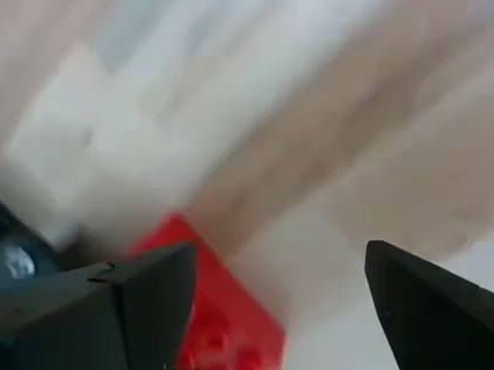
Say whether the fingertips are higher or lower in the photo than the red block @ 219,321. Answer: higher
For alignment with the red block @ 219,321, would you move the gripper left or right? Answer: left
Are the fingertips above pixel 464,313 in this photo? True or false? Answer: true
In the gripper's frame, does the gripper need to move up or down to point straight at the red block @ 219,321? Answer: down
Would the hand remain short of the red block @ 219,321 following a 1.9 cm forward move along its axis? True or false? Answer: false
